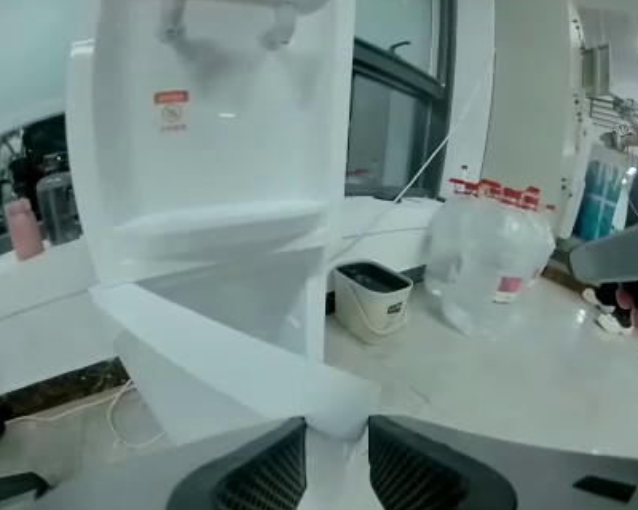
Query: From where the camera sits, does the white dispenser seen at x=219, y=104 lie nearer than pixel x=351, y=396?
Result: No
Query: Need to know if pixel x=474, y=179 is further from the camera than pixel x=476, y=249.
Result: Yes
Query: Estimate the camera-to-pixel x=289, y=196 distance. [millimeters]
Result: 307 mm
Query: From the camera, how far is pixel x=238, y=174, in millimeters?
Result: 269 mm
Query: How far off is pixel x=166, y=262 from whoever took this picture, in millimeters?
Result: 229 mm
